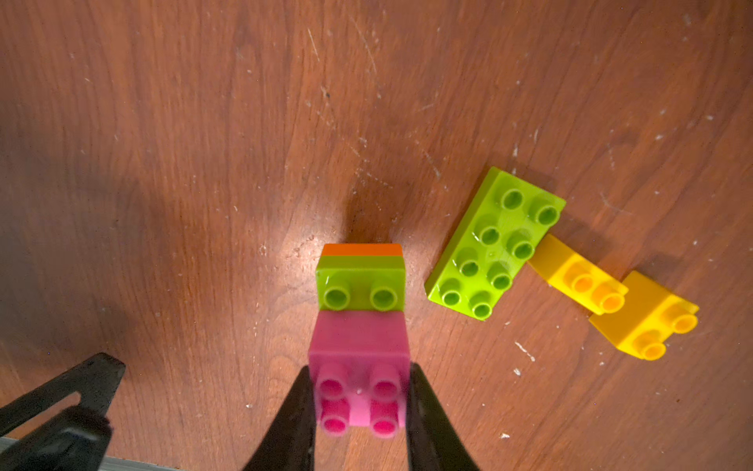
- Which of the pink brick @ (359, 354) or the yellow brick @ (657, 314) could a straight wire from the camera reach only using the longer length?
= the yellow brick
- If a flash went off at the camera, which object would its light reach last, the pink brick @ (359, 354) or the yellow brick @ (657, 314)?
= the yellow brick
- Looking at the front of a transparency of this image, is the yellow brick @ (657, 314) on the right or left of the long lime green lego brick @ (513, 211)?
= right
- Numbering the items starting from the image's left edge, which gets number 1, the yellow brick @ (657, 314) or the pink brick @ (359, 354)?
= the pink brick
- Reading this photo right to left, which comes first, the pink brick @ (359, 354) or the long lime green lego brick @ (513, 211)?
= the long lime green lego brick
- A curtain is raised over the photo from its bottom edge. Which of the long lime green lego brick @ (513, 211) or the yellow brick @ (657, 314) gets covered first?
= the yellow brick
